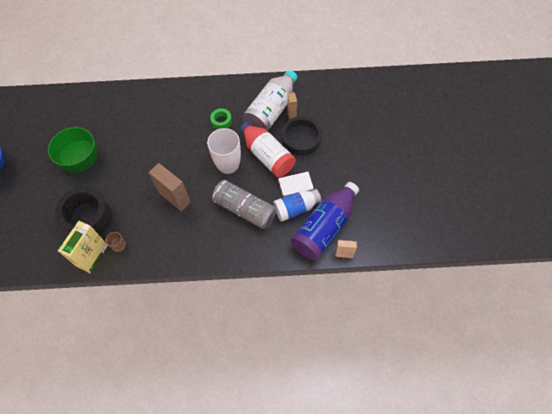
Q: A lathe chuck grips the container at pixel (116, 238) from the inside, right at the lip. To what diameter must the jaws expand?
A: 30 mm
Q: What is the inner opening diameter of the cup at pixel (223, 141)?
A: 65 mm
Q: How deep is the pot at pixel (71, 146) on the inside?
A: 40 mm
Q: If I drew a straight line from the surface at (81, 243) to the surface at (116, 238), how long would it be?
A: 104 mm
